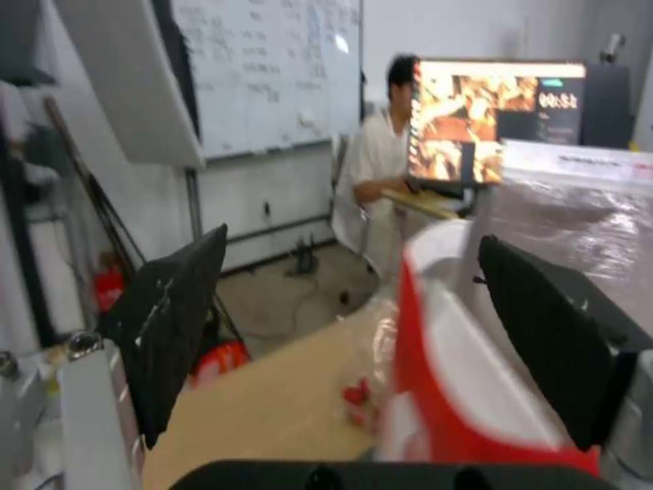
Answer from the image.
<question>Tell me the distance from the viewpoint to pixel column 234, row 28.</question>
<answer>Roughly 245.7 cm.</answer>
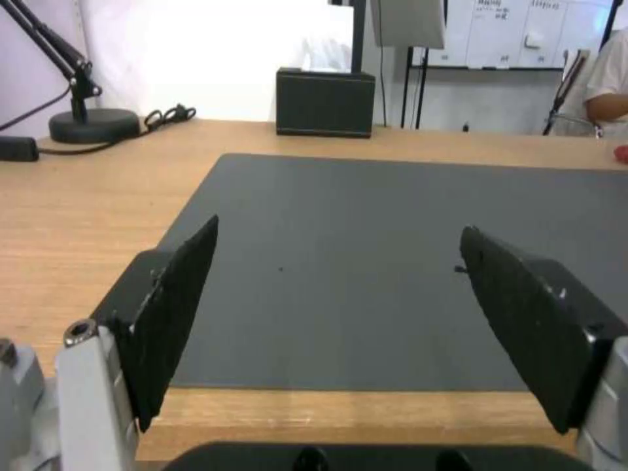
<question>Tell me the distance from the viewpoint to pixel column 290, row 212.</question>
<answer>Roughly 35.7 cm.</answer>
